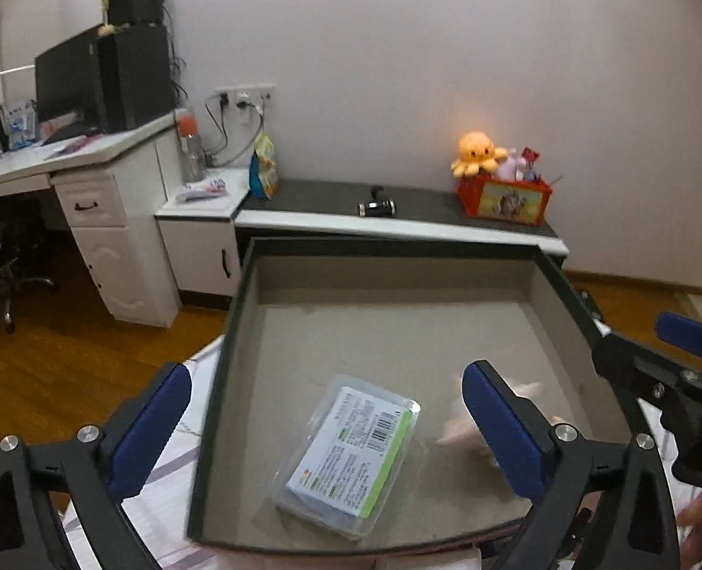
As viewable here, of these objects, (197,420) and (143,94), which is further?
(143,94)

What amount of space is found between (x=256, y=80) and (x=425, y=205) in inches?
30.95

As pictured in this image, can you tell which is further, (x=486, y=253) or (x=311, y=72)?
(x=311, y=72)

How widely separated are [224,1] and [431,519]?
1424 millimetres

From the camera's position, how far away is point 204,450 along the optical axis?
5.40 inches

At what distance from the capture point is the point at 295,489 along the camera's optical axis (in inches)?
5.59

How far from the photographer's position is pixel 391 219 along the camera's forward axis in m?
1.048

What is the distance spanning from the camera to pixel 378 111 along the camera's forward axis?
1090mm

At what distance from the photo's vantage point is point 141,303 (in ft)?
3.434

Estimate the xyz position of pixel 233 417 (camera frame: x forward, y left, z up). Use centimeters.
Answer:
(18.6, 7.2, -8.4)

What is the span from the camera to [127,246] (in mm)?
877

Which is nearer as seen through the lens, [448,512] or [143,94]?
[448,512]

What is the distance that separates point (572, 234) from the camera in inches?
53.14

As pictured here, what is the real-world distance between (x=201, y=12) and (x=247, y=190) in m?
0.757

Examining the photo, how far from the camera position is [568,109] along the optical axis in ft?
3.237

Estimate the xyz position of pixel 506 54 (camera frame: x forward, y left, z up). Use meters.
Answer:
(0.895, -0.602, 0.833)

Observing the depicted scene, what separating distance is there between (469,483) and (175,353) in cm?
113.4
